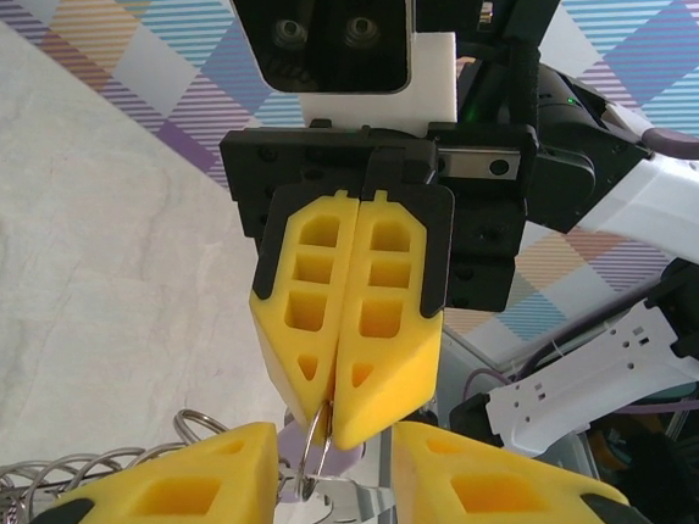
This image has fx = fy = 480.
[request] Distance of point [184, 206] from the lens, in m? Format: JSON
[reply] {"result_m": 0.567}
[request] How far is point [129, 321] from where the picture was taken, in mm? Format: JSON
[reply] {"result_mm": 433}
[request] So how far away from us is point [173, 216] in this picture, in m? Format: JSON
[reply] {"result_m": 0.546}
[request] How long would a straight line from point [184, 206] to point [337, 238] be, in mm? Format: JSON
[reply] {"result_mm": 477}
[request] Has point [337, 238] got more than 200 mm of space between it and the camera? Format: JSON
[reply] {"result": false}
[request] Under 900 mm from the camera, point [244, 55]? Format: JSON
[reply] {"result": true}
